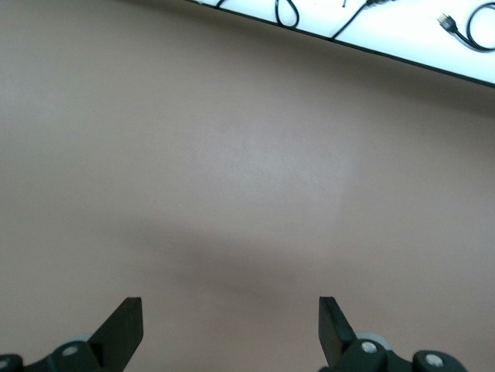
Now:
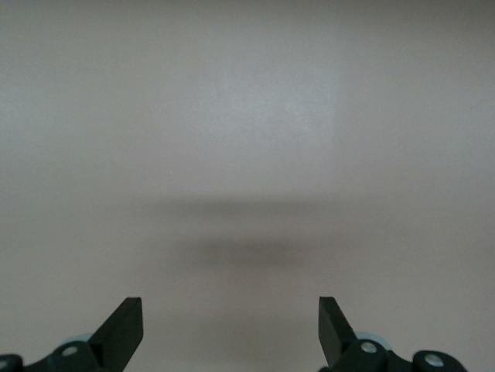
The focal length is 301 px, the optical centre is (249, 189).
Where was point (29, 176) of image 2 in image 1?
[44, 173]
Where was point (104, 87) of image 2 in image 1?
[143, 113]
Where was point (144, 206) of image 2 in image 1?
[144, 230]
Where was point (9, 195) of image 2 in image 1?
[19, 186]
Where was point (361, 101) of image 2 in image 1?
[369, 187]
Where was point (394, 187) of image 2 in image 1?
[383, 273]
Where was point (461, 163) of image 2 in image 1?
[448, 267]
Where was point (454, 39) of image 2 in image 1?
[459, 156]
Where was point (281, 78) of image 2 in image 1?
[303, 148]
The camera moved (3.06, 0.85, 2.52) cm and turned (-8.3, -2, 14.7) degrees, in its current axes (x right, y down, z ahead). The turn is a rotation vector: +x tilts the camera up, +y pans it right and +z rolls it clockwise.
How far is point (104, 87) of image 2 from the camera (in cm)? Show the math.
Same point in image 1: (143, 113)
Lens distortion: small
With the camera's turn undone = (143, 113) rotated by (8.3, 2, -14.7) degrees = (129, 96)
Disparity in x = 129 - 104 = 25 px
Pixels from centre = 129 - 249 = -120 px
Depth = (focal length × move right - pixels from centre × move ahead) / disparity = (301 × 3.06 - (-120) × 2.52) / 25 = (921.06 - (-302.4)) / 25 = 1223.46 / 25 = 48.9 cm
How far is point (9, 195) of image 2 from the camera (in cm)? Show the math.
Same point in image 1: (19, 186)
Lens distortion: small
With the camera's turn undone = (19, 186) rotated by (8.3, 2, -14.7) degrees = (37, 199)
Disparity in x = 37 - 9 = 28 px
Pixels from centre = 37 - 249 = -212 px
Depth = (focal length × move right - pixels from centre × move ahead) / disparity = (301 × 3.06 - (-212) × 2.52) / 28 = (921.06 - (-534.24)) / 28 = 1455.3 / 28 = 52.0 cm
